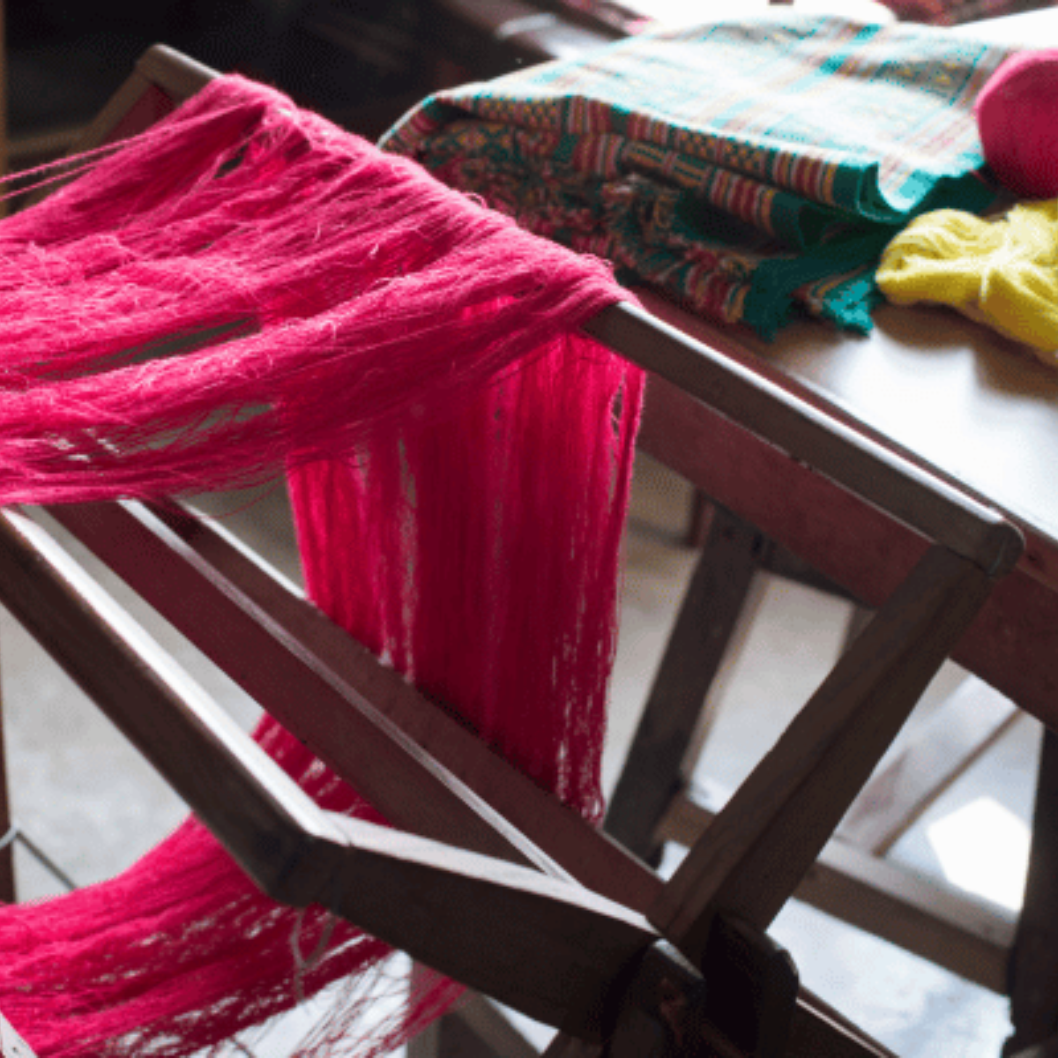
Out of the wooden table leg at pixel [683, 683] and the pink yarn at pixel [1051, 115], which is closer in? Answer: The pink yarn.
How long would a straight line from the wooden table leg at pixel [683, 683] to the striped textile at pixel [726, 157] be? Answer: 47 cm.
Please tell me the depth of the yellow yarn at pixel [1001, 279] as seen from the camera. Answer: 120 cm.
